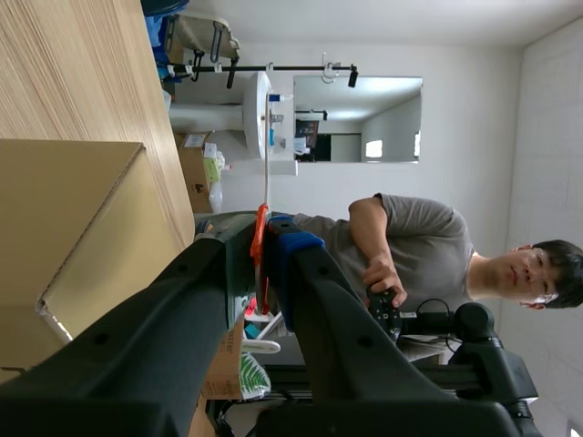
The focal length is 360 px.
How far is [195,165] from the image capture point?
2092mm

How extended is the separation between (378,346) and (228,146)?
2398mm

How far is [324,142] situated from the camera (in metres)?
2.63

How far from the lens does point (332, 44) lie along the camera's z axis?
2.35 meters

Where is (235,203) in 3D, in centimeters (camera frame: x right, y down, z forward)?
(-41.8, -8.9, 243.7)

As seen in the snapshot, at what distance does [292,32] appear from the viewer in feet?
7.11

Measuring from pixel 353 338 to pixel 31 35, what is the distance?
29.7 centimetres

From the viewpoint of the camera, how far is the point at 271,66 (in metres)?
1.68

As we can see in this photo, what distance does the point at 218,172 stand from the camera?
2171 mm

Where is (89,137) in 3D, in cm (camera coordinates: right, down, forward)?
(-18.3, -6.9, 31.1)

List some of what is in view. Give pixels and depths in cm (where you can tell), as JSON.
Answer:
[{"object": "person", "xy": [409, 250], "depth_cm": 99.1}, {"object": "thin strip", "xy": [267, 137]}, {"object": "cardboard box", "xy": [63, 228], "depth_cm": 13.1}]

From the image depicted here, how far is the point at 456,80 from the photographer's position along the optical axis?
2.37 m

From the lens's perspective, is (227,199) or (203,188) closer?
(203,188)

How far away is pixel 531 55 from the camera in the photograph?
2253 mm

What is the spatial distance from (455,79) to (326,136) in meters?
0.94

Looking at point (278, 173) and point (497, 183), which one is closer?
point (278, 173)

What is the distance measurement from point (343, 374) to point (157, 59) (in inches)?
76.89
